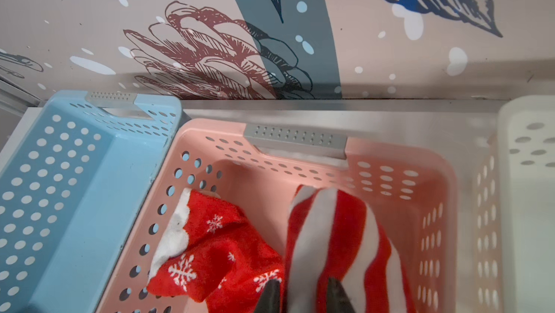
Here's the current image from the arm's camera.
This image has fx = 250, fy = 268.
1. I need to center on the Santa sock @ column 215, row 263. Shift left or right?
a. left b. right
a
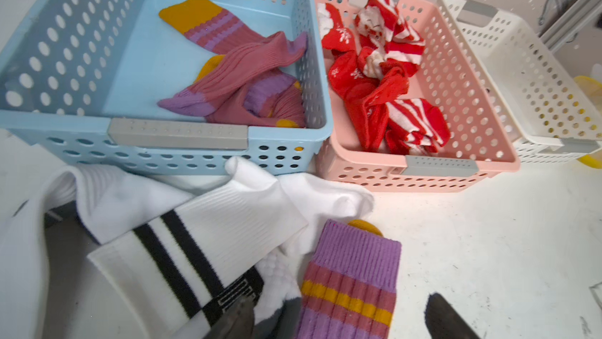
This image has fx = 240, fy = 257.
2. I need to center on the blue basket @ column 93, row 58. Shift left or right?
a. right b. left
b
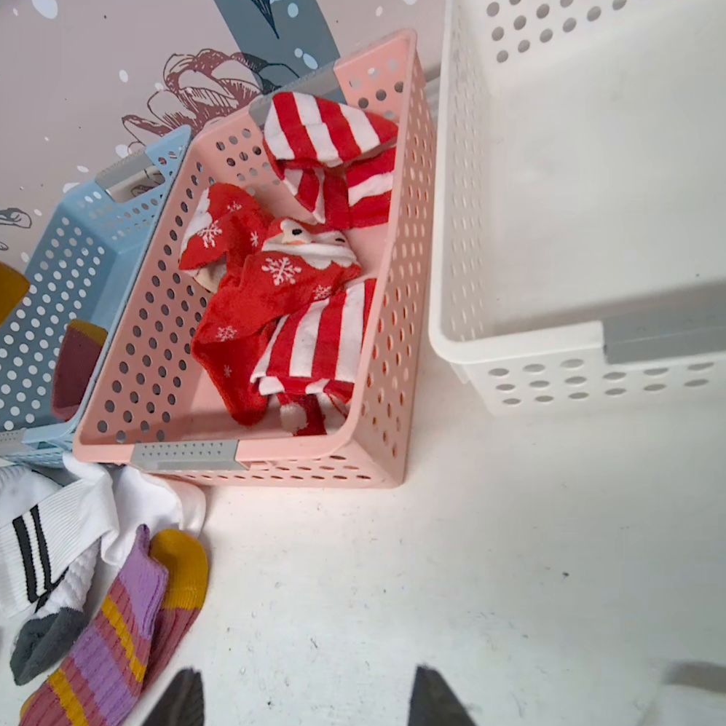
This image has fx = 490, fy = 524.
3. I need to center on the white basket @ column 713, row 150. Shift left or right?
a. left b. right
b
